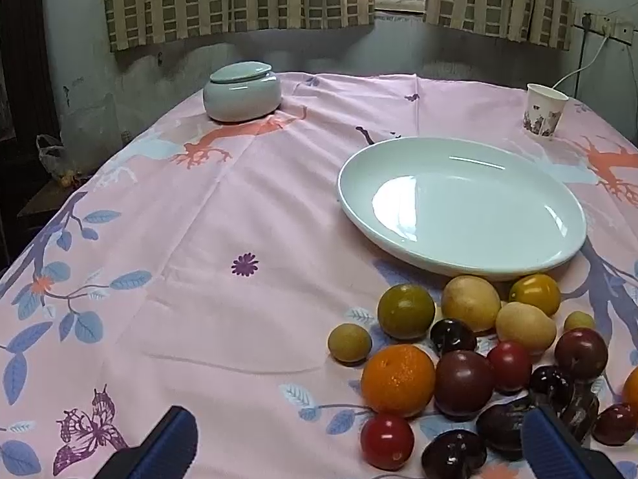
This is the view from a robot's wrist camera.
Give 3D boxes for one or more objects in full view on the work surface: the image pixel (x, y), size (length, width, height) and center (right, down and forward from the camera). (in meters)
- red tomato: [387, 440], [0.028, 0.026, 0.022], [0.036, 0.113, 0.195] m
- orange citrus fruit: [399, 379], [0.041, 0.036, 0.033], [0.045, 0.086, 0.221] m
- dark purple fruit: [465, 380], [0.036, 0.032, 0.032], [0.084, 0.089, 0.214] m
- yellow potato: [527, 325], [0.043, 0.022, 0.035], [0.139, 0.064, 0.241] m
- yellow potato: [473, 301], [0.042, 0.032, 0.028], [0.109, 0.048, 0.270] m

